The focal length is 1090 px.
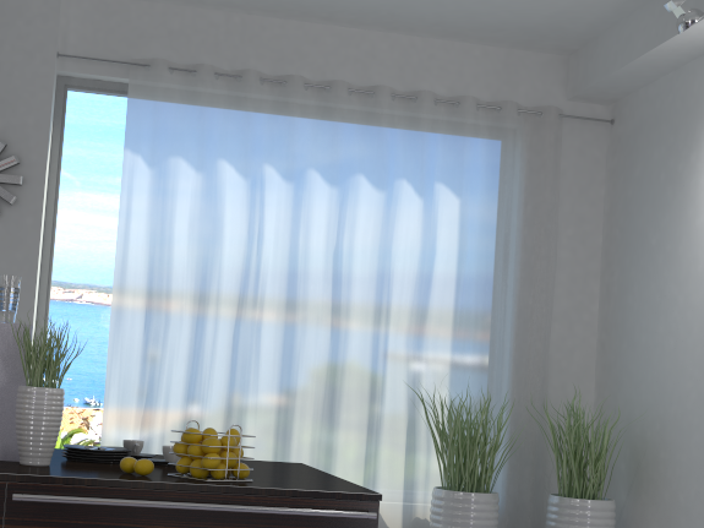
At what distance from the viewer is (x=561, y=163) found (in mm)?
7300

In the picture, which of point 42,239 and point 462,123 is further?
point 462,123

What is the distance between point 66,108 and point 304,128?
1.48 meters

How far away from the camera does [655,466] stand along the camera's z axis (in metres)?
6.33

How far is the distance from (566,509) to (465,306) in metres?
1.42

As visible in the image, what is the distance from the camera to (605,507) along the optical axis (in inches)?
248

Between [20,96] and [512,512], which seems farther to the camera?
[512,512]

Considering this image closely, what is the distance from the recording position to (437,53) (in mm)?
7179

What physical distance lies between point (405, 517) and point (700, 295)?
2.19 m

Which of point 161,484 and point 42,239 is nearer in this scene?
point 161,484

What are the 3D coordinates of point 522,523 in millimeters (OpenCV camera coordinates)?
(1078, 1646, 6876)

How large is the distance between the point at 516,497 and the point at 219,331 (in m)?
2.17

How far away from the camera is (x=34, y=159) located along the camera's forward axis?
6358 millimetres

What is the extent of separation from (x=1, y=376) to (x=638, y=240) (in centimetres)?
447

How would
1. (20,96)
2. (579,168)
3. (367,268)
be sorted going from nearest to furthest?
1. (20,96)
2. (367,268)
3. (579,168)

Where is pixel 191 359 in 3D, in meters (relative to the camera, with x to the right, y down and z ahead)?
(-0.97, 0.58, 6.49)

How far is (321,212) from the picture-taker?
6799mm

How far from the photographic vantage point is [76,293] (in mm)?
6599

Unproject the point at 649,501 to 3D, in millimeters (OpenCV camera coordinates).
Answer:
(1725, 1381, 6349)

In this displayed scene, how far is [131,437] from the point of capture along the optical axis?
636 cm

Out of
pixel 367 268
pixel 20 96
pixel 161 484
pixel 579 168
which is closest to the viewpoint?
pixel 161 484

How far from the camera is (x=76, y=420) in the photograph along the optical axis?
6.52m

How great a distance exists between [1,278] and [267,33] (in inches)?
149
